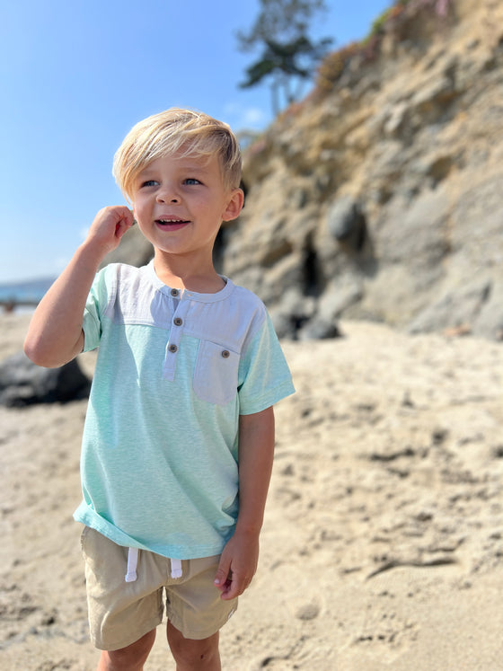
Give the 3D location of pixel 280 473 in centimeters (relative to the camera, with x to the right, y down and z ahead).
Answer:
(18, 85, 316)

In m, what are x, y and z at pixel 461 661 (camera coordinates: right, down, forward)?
(0.66, 1.02, 1.62)

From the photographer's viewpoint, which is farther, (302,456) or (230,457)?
(302,456)

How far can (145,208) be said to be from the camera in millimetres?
1201

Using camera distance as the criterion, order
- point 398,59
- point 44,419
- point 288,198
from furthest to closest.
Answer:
point 288,198 → point 398,59 → point 44,419

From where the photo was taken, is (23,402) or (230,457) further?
(23,402)

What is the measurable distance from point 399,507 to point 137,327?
198 cm

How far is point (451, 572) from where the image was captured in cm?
211

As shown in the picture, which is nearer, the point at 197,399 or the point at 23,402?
the point at 197,399

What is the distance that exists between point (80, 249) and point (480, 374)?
4.35 metres

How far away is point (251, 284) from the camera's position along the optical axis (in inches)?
473

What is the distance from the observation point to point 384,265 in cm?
966

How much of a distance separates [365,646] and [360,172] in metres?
9.72

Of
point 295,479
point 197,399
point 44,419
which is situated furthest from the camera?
point 44,419

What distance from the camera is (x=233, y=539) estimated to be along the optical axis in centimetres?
118

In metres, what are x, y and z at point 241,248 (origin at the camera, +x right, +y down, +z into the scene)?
(-0.25, -2.13, 12.59)

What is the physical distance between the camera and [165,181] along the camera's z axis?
118cm

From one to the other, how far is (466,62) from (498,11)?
0.80 metres

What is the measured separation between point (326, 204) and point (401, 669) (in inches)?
404

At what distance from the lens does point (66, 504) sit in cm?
312

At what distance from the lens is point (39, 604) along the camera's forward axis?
2135mm

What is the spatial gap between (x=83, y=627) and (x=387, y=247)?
8676mm

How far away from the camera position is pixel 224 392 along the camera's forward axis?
3.92 feet
